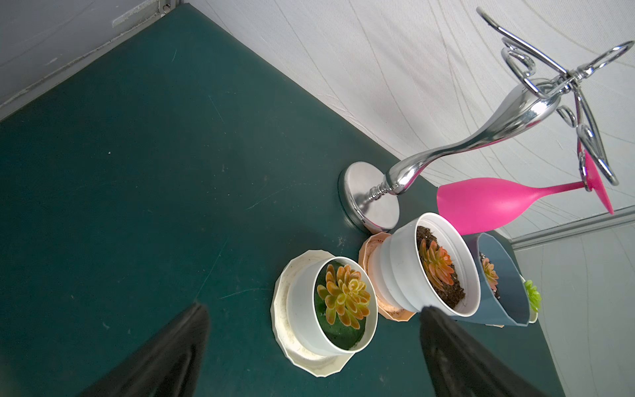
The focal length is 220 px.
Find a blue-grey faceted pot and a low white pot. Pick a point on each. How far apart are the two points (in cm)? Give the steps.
Blue-grey faceted pot: at (490, 315), depth ~ 33.4 cm
Low white pot: at (402, 284), depth ~ 29.5 cm
Offset across the image ~ 15.9 cm
Depth offset = 33.4 - 29.5 = 3.9 cm
Straight-line distance = sqrt(offset across the image**2 + depth offset**2) = sqrt(15.9**2 + 3.9**2) = 16.4 cm
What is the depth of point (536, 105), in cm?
25.2
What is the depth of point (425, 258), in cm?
31.2
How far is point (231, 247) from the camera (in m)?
0.28
